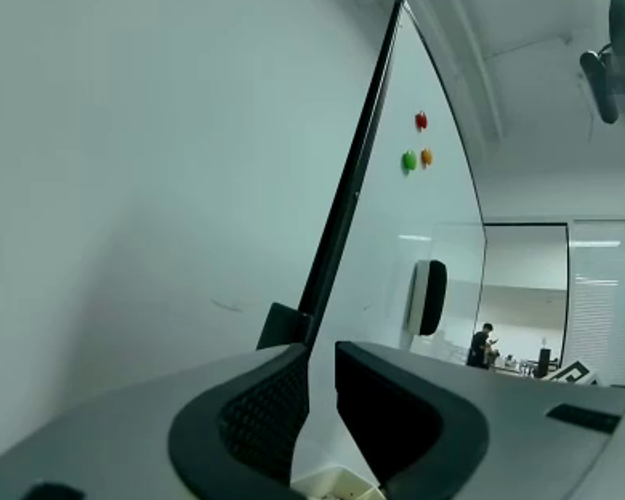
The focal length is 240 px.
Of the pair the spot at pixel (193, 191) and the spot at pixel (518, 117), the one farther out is the spot at pixel (518, 117).
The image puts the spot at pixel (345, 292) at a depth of 0.219 m.
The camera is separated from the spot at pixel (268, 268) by 0.867 m.
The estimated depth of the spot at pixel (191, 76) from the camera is 0.619 m.
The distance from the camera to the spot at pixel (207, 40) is 0.622 m.
